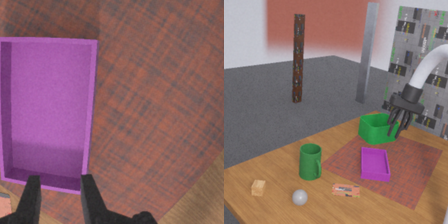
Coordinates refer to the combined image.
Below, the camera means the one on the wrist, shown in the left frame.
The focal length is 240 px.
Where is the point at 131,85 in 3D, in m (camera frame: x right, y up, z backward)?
(0.020, 0.027, -0.235)

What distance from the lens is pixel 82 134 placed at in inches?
9.74

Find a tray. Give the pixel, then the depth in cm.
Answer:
(45, 109), 24.1 cm

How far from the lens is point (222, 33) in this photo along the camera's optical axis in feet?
0.718

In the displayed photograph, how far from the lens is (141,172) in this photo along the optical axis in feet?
0.858

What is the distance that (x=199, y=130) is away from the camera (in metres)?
0.247

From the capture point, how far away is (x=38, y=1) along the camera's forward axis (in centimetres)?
21.3

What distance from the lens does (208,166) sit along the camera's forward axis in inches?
10.16

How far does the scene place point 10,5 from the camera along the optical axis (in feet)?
0.702

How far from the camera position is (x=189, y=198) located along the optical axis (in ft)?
0.887
